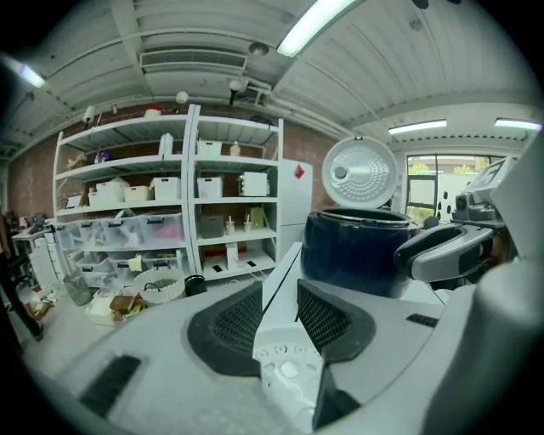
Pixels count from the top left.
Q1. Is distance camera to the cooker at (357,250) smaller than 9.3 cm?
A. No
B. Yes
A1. A

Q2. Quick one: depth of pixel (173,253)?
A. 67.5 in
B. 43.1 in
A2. B

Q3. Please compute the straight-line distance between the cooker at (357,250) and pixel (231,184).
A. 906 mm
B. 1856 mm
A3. B

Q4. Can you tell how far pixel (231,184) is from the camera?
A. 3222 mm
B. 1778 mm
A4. B

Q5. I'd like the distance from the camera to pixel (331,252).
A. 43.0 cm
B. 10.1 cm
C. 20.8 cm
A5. C

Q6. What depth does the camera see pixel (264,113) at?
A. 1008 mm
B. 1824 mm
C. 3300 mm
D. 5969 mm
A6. B

